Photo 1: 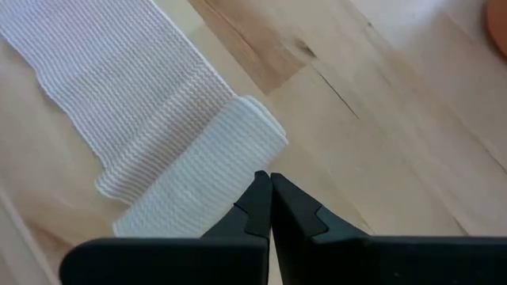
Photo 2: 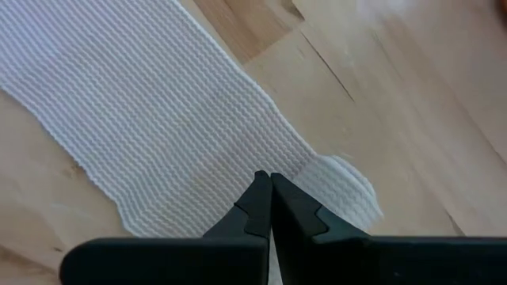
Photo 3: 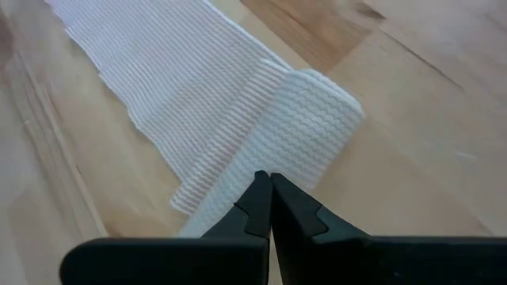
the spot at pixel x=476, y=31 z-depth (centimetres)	13
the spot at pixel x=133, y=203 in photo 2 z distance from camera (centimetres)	14
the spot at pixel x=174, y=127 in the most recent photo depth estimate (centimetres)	18
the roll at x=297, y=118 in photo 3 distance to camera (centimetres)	13
